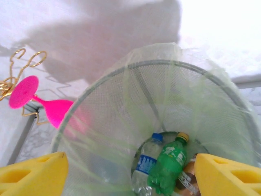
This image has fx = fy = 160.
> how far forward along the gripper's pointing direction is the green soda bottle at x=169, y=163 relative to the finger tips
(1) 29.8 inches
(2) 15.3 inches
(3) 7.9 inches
(3)
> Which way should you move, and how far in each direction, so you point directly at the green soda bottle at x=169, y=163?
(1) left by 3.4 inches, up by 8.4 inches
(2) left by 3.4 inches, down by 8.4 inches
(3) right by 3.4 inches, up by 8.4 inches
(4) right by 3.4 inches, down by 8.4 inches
(4)
